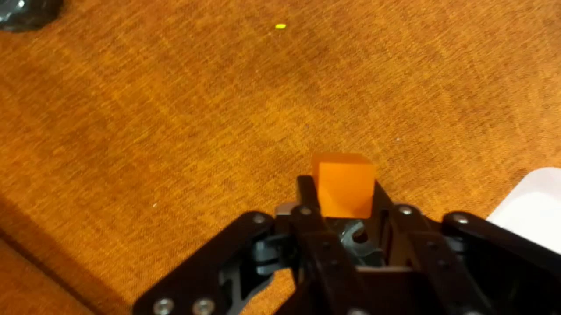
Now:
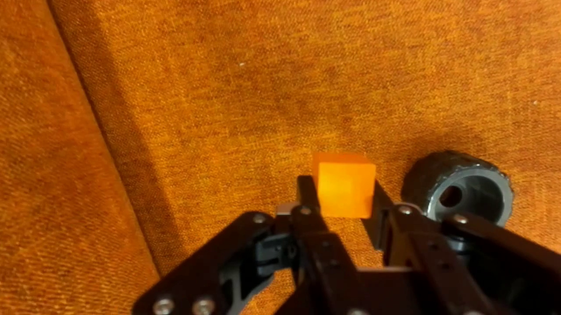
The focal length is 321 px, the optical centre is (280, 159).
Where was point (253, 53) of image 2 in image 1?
[156, 192]
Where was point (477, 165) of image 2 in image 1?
hidden
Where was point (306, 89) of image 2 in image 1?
[211, 200]
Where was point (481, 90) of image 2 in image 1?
[350, 145]
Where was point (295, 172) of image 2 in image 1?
hidden
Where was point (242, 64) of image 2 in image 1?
[152, 202]
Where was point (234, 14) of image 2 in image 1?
[128, 170]
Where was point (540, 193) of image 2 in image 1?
[431, 198]
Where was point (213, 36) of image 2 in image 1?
[119, 192]
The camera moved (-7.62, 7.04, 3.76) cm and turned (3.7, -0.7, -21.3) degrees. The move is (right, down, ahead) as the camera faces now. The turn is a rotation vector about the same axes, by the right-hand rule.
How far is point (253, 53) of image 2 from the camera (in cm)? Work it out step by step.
In image 1: (156, 192)
Lens distortion: small
Without the rotation = (156, 192) rotated by (-3.7, 0.7, 21.3) degrees = (153, 166)
Shift in y = 166 - 53 = 113 px
Pixels from centre = 166 - 159 = 7 px
Depth = (focal length * move down - pixels from centre * move ahead) / shift = (321 * 7.04 - 7 * 3.76) / 113 = (2259.84 - 26.32) / 113 = 2233.52 / 113 = 19.8 cm
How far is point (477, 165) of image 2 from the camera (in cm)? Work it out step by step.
In image 1: hidden, so can't triangulate
Estimated depth ~ 18.5 cm
